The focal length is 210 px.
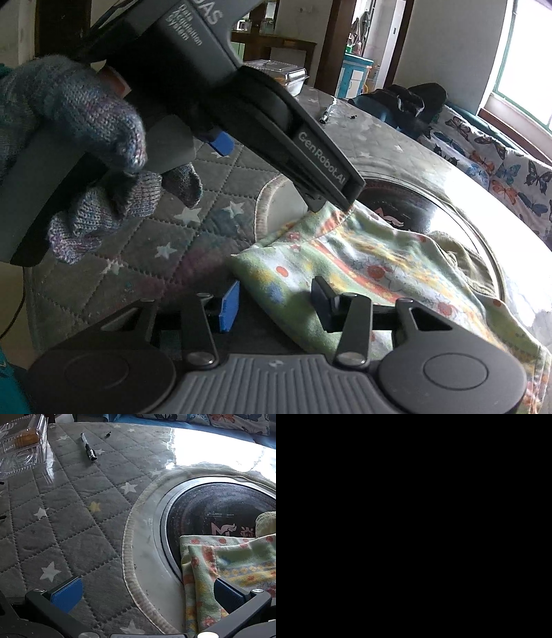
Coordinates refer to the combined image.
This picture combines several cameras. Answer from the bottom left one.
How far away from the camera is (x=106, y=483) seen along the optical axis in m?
0.305

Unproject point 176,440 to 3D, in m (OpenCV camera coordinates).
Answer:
(0.084, -0.194, 0.425)

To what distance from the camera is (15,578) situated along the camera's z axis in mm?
192

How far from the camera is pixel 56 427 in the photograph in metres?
0.500

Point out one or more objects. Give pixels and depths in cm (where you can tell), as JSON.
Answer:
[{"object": "pen", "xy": [89, 450], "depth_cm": 36.2}, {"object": "clear plastic box", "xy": [18, 446]}, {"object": "grey quilted star-patterned table cover", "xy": [70, 512], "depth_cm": 26.2}, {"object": "folded garment", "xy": [271, 570], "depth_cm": 17.7}, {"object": "round dark hotplate", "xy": [218, 512], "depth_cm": 26.7}]

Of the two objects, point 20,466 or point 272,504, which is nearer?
point 272,504

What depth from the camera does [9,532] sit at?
0.238 m

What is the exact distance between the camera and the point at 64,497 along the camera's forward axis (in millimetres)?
283

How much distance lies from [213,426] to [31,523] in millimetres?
1601

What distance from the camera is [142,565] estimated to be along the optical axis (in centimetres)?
20.9

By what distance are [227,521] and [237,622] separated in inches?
8.33

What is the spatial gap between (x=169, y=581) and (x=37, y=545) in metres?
0.158

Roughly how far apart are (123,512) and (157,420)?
1400mm

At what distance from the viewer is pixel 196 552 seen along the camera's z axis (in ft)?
0.636

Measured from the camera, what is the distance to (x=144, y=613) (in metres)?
0.172

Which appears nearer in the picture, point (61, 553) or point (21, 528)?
point (61, 553)

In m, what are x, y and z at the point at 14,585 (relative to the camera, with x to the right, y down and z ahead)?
(-0.135, 0.063, 0.186)

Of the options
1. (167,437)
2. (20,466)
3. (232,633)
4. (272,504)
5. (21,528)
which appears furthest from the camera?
(167,437)
